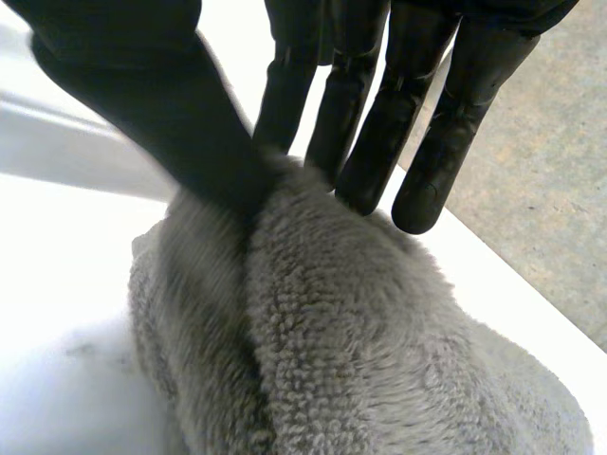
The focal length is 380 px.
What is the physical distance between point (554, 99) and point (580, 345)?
0.416 meters

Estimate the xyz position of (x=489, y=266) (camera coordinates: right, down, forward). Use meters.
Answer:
(0.318, 0.071, 0.623)

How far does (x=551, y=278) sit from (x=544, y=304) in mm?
54

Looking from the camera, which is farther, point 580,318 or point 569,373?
point 580,318

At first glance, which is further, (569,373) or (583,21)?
(583,21)

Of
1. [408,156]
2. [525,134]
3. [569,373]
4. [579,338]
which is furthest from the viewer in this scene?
[408,156]

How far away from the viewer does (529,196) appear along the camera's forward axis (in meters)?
0.657

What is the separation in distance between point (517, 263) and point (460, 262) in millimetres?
136

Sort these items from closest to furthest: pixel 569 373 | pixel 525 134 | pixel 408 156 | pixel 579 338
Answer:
1. pixel 569 373
2. pixel 579 338
3. pixel 525 134
4. pixel 408 156

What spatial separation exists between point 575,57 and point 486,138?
0.186m

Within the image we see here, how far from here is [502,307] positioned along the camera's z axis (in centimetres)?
51.3

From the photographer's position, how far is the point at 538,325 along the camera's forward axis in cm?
50.7

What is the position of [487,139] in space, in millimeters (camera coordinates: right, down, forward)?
(369, -167, 730)

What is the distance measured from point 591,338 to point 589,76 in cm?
42.6

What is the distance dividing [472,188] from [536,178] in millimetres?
113

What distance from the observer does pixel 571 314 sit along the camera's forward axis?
585 millimetres

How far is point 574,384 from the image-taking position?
41.1cm

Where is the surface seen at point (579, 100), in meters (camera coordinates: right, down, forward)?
(0.469, -0.208, 0.623)

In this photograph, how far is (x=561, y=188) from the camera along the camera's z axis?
2.039 feet

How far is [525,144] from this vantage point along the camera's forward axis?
676 millimetres

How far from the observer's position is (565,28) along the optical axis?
65.5cm

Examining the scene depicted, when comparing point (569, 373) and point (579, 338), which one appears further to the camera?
point (579, 338)

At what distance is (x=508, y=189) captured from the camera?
2.253ft
